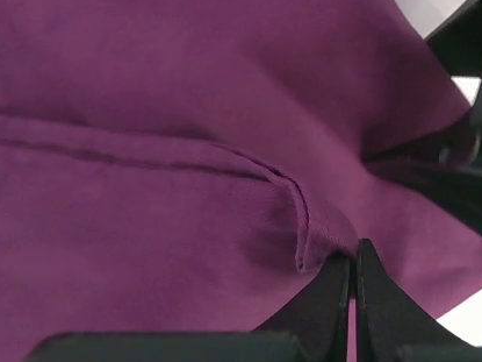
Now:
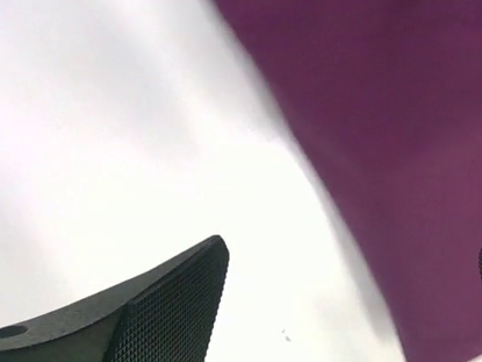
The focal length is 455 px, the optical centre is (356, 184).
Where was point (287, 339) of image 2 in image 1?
out of view
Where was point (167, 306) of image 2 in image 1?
on the gripper
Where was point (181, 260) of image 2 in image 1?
on the gripper
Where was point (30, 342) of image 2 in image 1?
on the gripper
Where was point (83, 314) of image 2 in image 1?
on the gripper
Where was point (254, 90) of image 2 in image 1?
out of view
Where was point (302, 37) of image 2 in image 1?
out of view
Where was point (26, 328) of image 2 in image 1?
on the gripper
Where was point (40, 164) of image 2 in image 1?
out of view
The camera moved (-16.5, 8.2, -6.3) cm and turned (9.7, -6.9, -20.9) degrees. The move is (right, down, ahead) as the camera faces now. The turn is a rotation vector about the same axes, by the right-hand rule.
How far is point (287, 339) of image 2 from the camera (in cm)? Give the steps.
Match in image 1: out of view, so can't triangulate
Depth ≈ 35.3 cm
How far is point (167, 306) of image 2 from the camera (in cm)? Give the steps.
Match in image 1: it moves with the camera, so can't triangulate
Depth ≈ 10.2 cm
